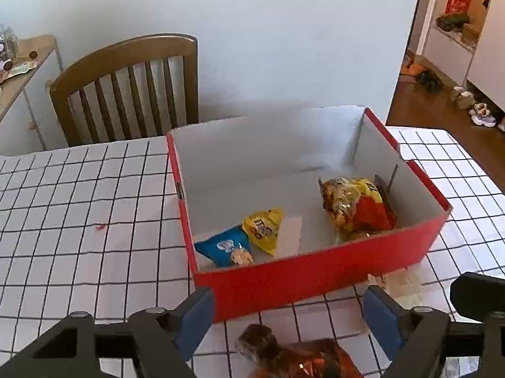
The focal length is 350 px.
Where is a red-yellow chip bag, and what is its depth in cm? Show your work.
Pixel: (356, 204)
Edge pixels: (327, 213), (383, 198)
Apparent span = √((383 − 327)² + (213 − 198)²) = 58 px
Actual span ≈ 7.1 cm
Distance from the camera = focal length × actual span ÷ apparent span = 350 × 7.1 ÷ 58 = 42.8 cm
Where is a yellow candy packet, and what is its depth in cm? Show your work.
Pixel: (264, 227)
Edge pixels: (255, 248), (263, 210)
Apparent span = √((263 − 255)² + (248 − 210)²) = 39 px
Actual span ≈ 4.8 cm
Distance from the camera = focal length × actual span ÷ apparent span = 350 × 4.8 ÷ 39 = 43.1 cm
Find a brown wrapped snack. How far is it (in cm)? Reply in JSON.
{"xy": [303, 362], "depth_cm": 26.4}
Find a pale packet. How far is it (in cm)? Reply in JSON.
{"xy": [400, 285], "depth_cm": 35.5}
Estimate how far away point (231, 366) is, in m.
0.323
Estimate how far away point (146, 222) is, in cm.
43.7
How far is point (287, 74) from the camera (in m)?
1.207
